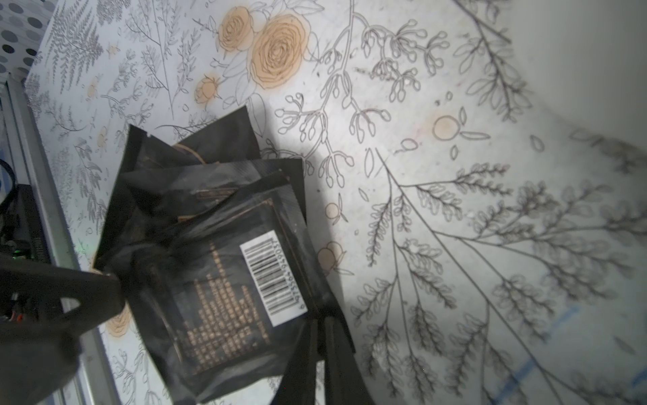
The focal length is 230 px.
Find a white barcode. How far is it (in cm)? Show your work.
Position in the image: (268, 266)
Endpoints: (256, 237), (291, 319)
Apparent size = √((291 - 256)² + (319 - 237)²) = 89 px
Physical size ≈ 3.5 cm
Depth = focal length × physical size / apparent size = 230 × 3.5 / 89 = 9.0 cm
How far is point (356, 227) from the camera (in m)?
0.098
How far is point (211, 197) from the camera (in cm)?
9.8
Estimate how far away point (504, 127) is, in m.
0.079
